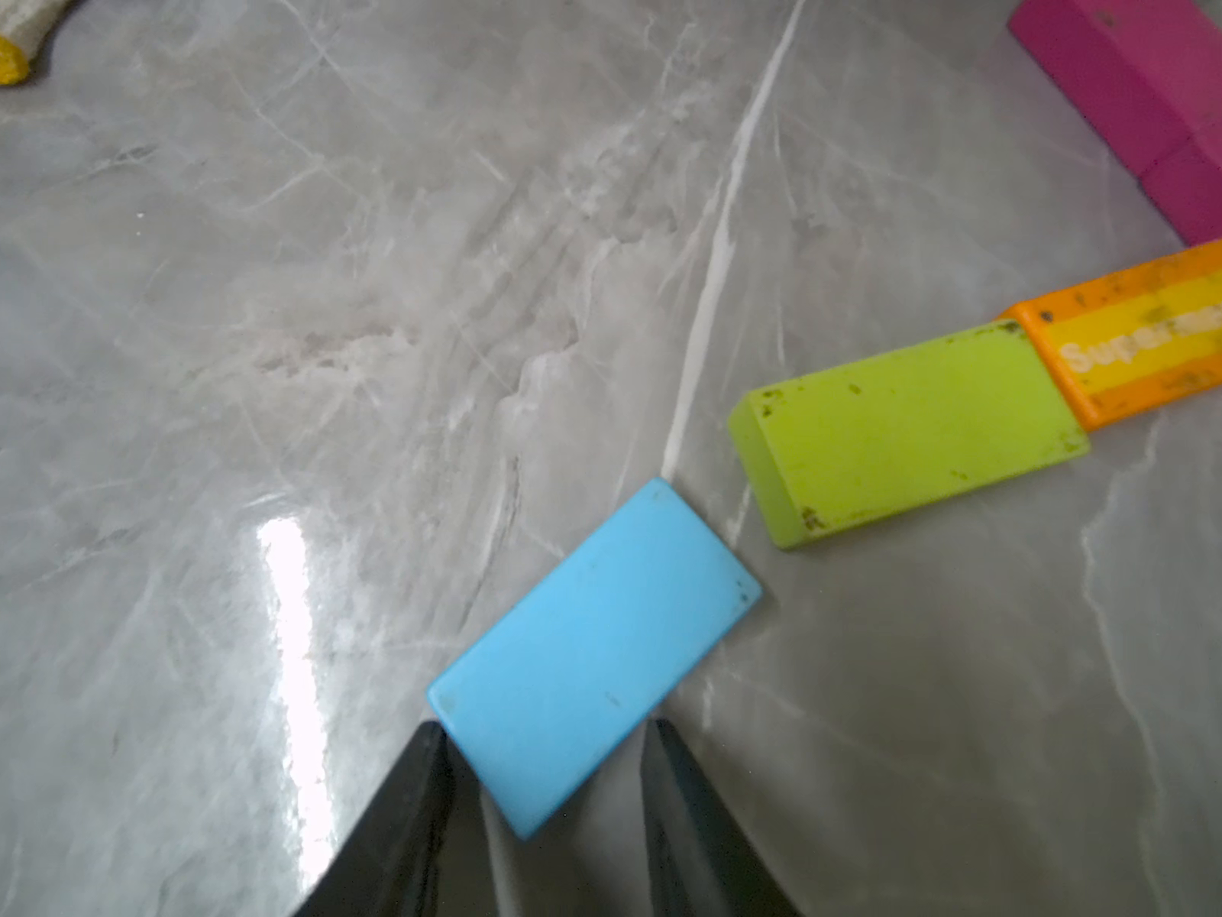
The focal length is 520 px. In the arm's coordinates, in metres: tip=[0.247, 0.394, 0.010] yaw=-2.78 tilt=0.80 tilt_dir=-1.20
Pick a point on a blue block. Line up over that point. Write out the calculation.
Blue block: pixel (593, 655)
Where the gripper would land: (547, 751)
Offset right in the image ≈ 0.008 m
Offset up in the image ≈ 0.016 m
Image right, in the arm's axes = (cos(yaw), sin(yaw)) = (cos(-2.78), sin(-2.78)) = (-0.935, -0.354)
Image up, in the arm's axes = (-sin(yaw), cos(yaw)) = (0.354, -0.935)
Move = offset right × image right + offset up × image up = 0.008 × (-0.935, -0.354) + 0.016 × (0.354, -0.935) = (-0.002, -0.018) m
New position = tip + move = (0.247, 0.394) + (-0.002, -0.018) = (0.245, 0.376) m
Distance to move = √((-0.002)² + (-0.018)²) = 0.018 m
Lined up already (within 0.02 m)? 0.018 < 0.02, so yes
